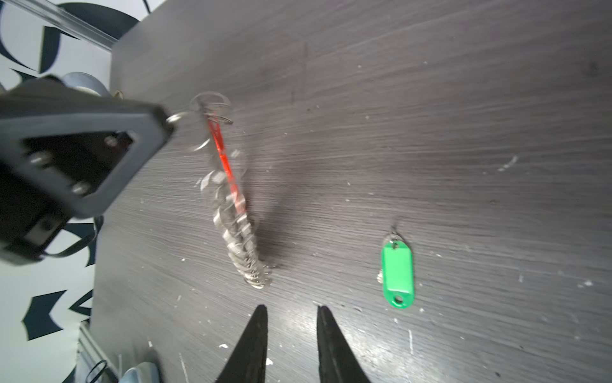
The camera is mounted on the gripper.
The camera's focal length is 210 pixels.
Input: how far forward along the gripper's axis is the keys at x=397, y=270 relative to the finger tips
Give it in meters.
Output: 0.063
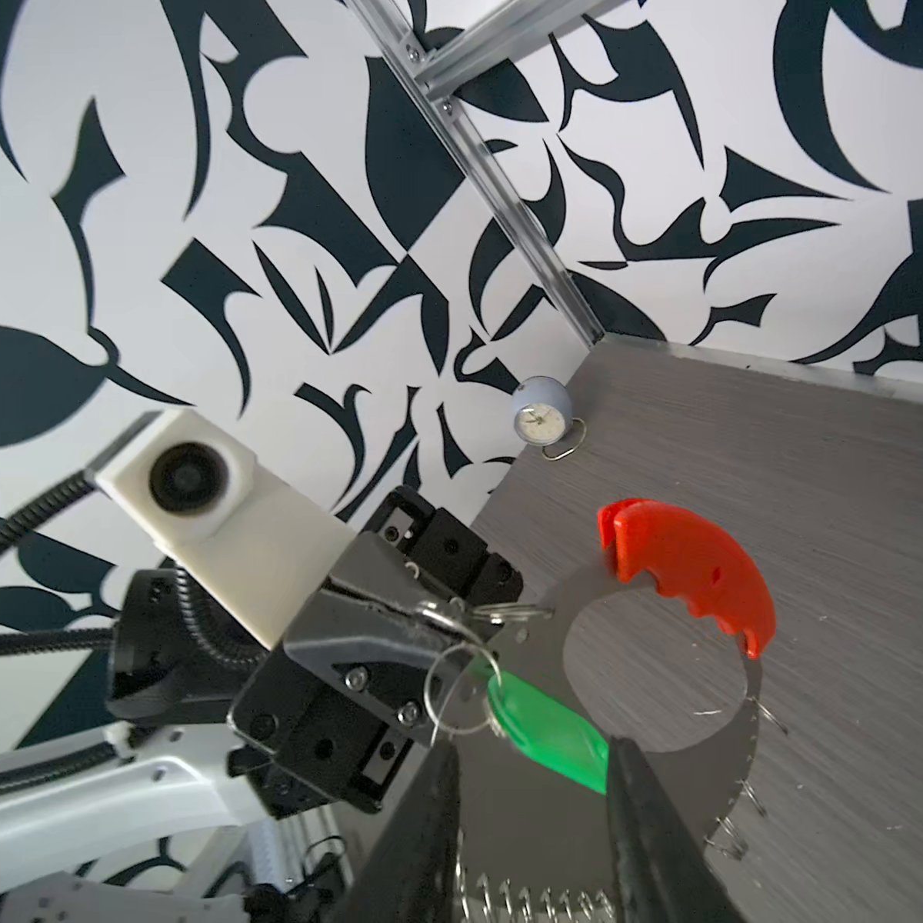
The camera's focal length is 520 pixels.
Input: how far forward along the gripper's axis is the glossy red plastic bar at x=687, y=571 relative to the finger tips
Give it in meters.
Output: 0.069
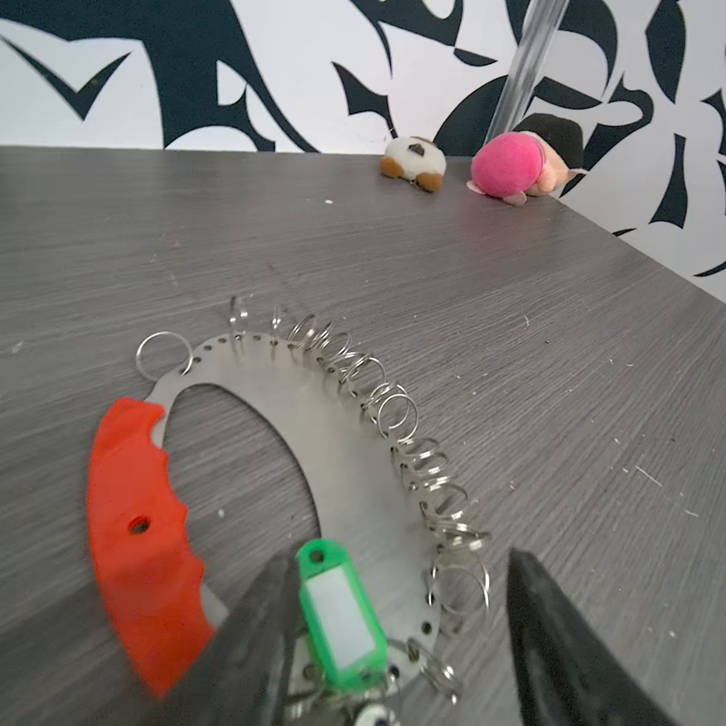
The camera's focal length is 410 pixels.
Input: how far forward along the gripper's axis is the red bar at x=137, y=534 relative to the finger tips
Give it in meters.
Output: 0.041
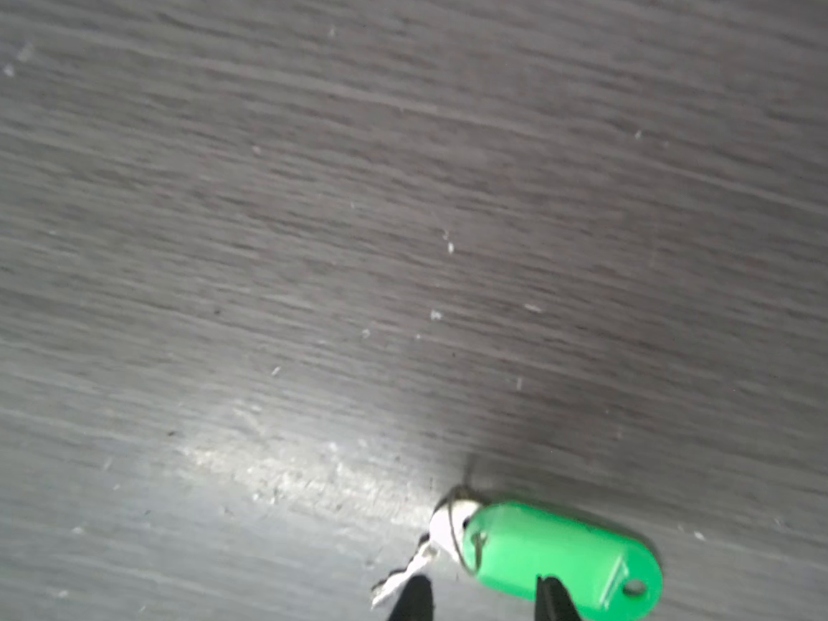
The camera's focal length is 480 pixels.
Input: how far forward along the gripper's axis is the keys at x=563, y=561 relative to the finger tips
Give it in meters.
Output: 0.016
